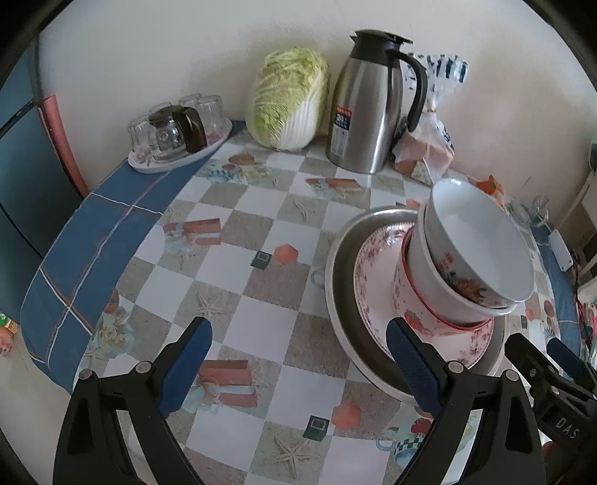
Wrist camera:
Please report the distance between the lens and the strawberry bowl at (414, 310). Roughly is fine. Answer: That's 16 cm.
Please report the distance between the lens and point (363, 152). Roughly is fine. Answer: That's 37 cm.
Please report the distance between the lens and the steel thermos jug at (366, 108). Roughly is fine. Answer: That's 31 cm.
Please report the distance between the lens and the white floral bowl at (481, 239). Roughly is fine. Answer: That's 15 cm.
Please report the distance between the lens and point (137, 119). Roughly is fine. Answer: That's 38 cm.
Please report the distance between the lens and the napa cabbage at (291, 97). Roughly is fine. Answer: That's 31 cm.
